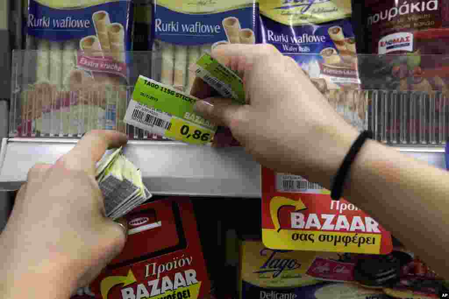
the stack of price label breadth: 3.3 cm.
